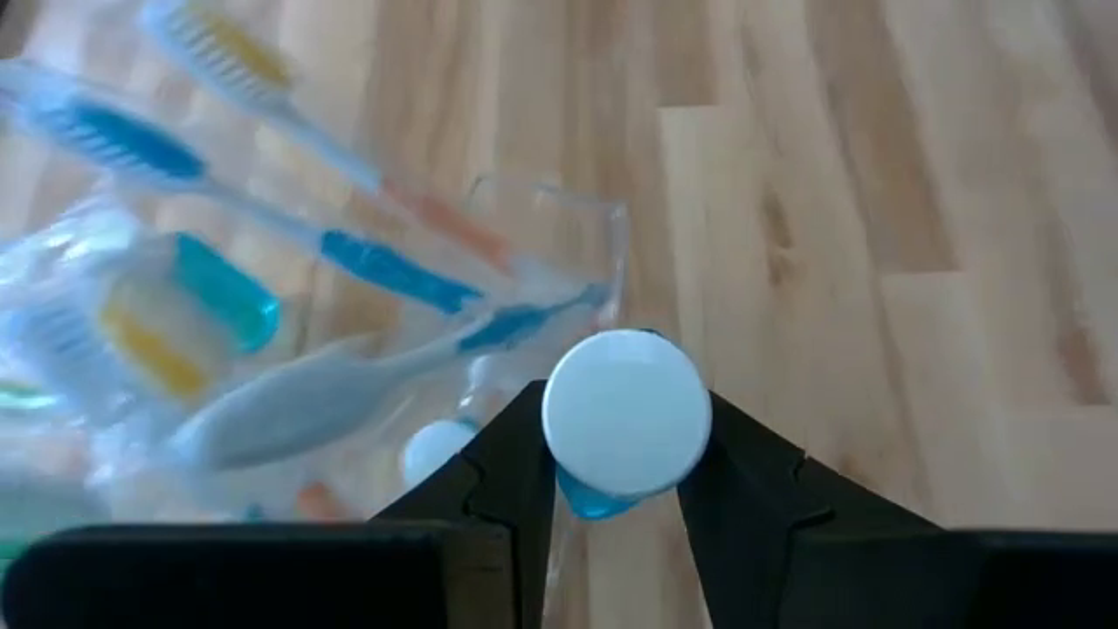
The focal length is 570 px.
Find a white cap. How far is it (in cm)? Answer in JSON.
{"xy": [626, 399], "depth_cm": 7.6}
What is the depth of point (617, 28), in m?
0.325
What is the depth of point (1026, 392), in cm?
24.0
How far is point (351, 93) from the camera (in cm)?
31.9
